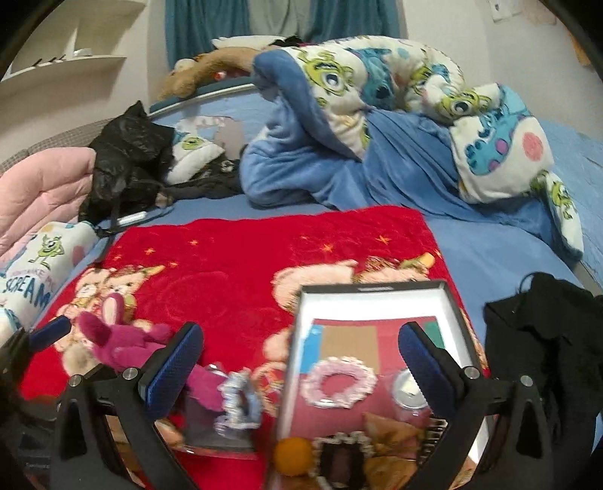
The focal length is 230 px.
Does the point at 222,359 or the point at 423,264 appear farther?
the point at 423,264

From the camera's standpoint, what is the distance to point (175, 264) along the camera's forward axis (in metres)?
0.474

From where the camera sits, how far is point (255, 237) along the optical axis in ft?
1.731

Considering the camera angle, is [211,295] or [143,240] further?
[143,240]

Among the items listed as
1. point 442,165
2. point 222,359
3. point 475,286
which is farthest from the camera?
point 442,165

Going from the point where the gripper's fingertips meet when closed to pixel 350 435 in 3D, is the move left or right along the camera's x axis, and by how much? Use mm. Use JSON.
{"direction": "right", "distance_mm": 41}

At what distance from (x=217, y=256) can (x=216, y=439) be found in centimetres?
38.2

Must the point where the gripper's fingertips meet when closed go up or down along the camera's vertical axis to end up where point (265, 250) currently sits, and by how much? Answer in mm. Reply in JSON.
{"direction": "up", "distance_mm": 47}

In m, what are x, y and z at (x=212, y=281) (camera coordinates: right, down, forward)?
(-0.165, 0.048, 0.414)

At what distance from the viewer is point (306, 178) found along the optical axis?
2.165 ft

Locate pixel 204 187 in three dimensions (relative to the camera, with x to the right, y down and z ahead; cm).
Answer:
(-39.2, -27.9, 86.9)

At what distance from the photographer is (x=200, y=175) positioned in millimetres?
1044

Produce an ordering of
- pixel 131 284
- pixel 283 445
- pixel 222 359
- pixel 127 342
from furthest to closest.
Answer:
1. pixel 131 284
2. pixel 222 359
3. pixel 127 342
4. pixel 283 445

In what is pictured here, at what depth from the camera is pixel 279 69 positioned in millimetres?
499

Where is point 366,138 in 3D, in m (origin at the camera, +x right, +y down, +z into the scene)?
(0.205, -0.363, 0.635)

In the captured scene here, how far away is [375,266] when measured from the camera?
392 mm

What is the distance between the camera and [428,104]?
602 mm

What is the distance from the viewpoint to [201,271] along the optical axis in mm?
443

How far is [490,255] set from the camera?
39.0cm

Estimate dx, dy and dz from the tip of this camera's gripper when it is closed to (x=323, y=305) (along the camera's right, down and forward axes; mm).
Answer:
(31, 32, 187)

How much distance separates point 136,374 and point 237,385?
14.7 centimetres

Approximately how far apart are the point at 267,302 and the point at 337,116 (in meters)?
0.527

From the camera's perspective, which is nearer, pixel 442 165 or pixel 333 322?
pixel 333 322

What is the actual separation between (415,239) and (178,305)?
0.477 meters

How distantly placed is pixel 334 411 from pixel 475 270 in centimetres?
37.5

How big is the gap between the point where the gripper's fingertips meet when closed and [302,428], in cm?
14.4

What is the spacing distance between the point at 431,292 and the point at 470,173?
1.476 feet
